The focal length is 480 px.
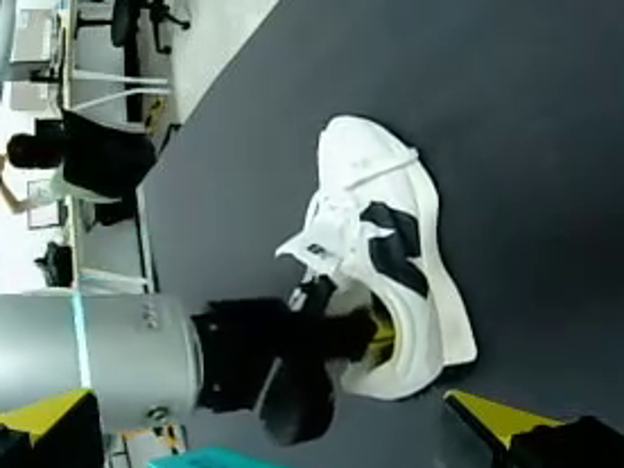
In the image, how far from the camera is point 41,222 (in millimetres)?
2940

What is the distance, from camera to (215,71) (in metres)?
2.594

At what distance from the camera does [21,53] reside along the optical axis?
320.0 centimetres

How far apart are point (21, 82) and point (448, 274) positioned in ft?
12.164

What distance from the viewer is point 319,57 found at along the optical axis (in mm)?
585

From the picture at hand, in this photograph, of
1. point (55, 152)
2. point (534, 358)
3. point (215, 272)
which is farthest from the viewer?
point (55, 152)

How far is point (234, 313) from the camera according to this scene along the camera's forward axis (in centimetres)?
34.5

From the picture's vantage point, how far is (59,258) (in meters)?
2.672

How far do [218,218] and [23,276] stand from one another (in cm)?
277.3

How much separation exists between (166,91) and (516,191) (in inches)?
129.29

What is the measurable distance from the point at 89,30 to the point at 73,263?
2316 millimetres

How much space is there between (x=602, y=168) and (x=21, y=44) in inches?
165.26

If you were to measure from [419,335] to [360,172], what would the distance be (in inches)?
6.47

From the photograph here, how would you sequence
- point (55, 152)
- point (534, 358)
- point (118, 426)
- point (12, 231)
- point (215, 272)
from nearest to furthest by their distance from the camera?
point (118, 426) < point (534, 358) < point (215, 272) < point (55, 152) < point (12, 231)

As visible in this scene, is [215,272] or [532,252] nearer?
[532,252]

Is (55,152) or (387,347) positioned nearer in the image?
(387,347)

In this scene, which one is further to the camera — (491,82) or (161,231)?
(161,231)

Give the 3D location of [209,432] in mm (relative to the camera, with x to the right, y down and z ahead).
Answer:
(-215, 432, 953)

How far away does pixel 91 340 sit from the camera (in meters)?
0.265

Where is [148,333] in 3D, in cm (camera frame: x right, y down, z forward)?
(-10.2, 6.4, 28.5)

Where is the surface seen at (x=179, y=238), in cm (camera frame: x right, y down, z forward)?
(-28.9, 1.1, 101.9)

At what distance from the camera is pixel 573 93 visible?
330 mm

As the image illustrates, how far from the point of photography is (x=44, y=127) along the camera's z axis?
2162 mm
